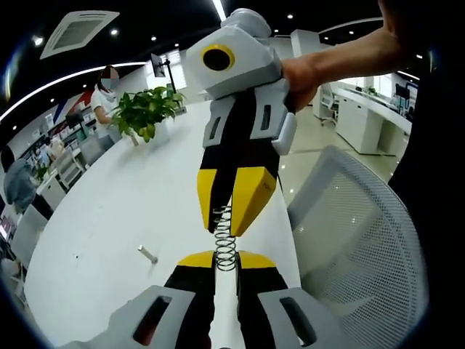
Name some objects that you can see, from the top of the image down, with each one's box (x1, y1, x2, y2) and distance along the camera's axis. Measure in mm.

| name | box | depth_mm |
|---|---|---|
| computer monitor | [151, 54, 166, 78] | 1367 |
| gray mesh chair | [320, 84, 339, 126] | 2207 |
| green potted plant | [112, 87, 183, 143] | 563 |
| small white cylinder | [137, 245, 158, 264] | 224 |

